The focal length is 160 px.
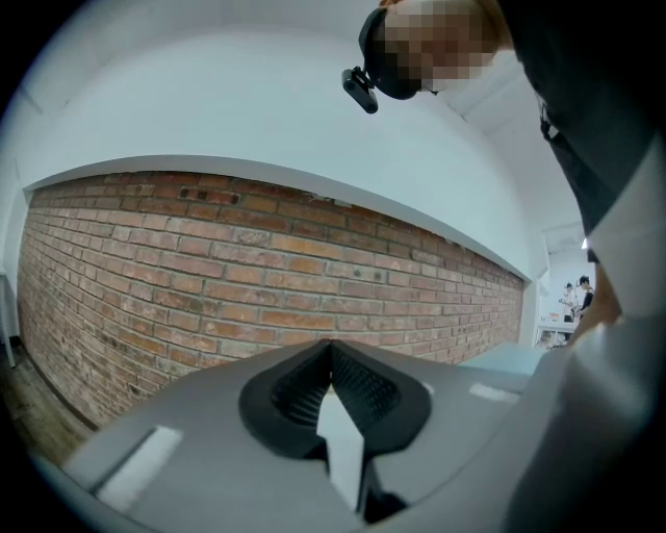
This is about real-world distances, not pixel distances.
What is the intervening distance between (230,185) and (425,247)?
31.91 inches

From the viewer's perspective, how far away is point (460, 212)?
0.56 m

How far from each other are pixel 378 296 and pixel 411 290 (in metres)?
0.17

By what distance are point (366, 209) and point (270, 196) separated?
35.1 centimetres

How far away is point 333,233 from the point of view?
52.3cm

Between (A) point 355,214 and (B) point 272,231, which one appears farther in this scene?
(A) point 355,214

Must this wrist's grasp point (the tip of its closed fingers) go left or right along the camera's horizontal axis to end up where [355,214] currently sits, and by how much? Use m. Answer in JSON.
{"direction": "right", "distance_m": 0.078}

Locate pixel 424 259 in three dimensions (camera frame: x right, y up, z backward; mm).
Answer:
(413, 27, -641)

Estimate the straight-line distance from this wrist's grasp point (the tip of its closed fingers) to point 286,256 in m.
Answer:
0.40

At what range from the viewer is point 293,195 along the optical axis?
493 millimetres

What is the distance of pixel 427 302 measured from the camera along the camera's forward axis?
0.63m

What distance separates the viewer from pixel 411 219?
0.54 meters

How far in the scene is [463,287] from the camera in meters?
0.73

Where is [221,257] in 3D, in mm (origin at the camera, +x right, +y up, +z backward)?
(-331, 24, -411)

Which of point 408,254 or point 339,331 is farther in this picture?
point 408,254

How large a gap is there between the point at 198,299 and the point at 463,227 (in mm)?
1029

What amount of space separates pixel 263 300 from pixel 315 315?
0.17 meters

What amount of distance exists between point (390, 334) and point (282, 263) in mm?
477

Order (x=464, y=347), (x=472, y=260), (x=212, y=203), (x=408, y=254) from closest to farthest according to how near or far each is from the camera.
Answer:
(x=212, y=203), (x=408, y=254), (x=464, y=347), (x=472, y=260)

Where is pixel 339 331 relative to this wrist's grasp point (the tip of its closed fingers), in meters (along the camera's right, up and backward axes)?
(0.019, -0.167, -0.389)

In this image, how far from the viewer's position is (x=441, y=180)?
0.54 metres

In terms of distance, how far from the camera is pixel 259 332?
0.42 metres

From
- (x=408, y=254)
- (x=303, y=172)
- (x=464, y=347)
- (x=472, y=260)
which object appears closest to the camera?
(x=303, y=172)

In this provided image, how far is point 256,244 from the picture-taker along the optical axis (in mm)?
447

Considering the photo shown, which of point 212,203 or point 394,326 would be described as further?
point 394,326

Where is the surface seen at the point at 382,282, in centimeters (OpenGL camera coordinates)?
(18.8, -6.3, -56.4)

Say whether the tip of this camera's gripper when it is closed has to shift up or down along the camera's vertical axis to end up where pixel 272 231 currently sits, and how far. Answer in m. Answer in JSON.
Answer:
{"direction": "up", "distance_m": 0.160}
